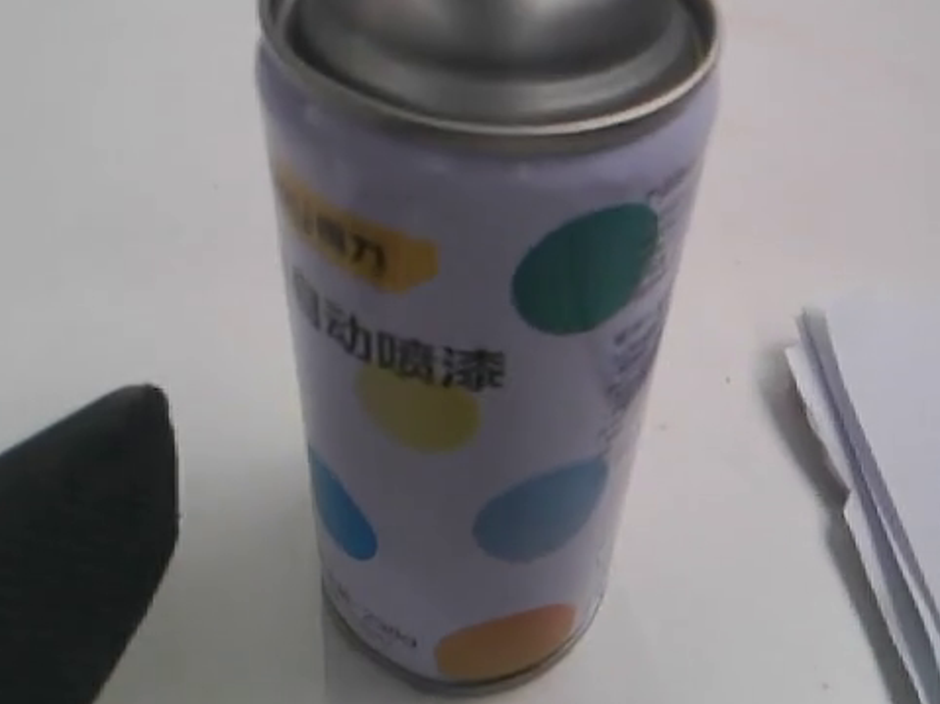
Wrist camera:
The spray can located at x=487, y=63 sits 53 mm from the gripper's fingertips.
